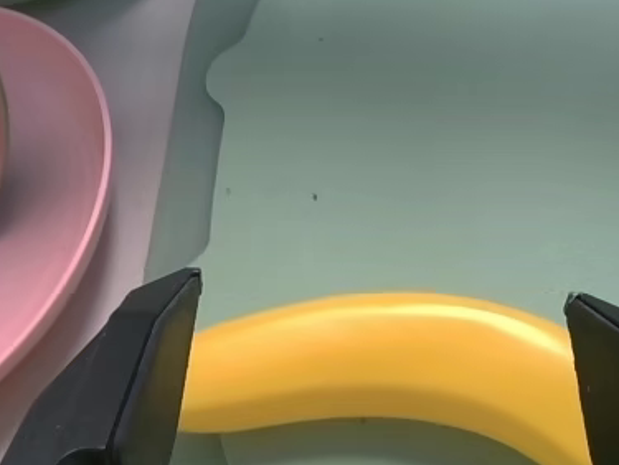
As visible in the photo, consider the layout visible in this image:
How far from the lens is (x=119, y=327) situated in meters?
0.10

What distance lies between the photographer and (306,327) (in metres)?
0.17

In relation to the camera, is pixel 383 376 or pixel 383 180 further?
pixel 383 180

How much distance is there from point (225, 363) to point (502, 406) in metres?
0.07

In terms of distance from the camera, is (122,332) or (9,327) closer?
(122,332)

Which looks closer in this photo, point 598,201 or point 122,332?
point 122,332

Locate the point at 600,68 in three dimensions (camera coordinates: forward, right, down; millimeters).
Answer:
(238, 106, -60)

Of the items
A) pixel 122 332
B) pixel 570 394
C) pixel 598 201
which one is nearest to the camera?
pixel 122 332

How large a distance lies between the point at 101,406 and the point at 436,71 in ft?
0.67

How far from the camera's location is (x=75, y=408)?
0.272ft

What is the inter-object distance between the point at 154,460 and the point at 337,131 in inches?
6.68

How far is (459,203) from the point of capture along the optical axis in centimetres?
22.0

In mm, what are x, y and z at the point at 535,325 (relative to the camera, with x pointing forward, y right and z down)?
(162, 57, 24)

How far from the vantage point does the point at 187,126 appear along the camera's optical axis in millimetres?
258

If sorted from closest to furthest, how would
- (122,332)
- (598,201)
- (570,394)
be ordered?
(122,332) → (570,394) → (598,201)

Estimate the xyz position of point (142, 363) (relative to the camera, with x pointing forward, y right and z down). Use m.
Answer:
(0.091, -0.024, 0.019)

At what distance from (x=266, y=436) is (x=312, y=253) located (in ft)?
0.21

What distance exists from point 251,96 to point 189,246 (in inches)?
2.75

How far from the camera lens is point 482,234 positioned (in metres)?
0.21

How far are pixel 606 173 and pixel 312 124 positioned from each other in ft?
0.35

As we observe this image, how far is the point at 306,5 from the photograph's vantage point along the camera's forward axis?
11.19 inches

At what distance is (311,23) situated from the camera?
0.913 ft

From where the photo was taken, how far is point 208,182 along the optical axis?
0.24 m
